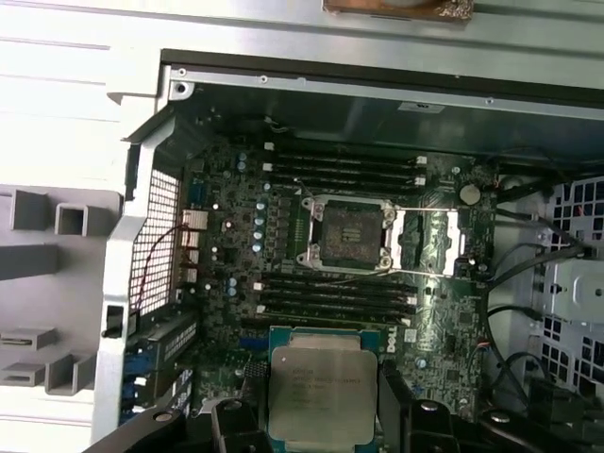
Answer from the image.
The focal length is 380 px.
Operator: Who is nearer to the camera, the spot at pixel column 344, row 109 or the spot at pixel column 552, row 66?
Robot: The spot at pixel column 344, row 109
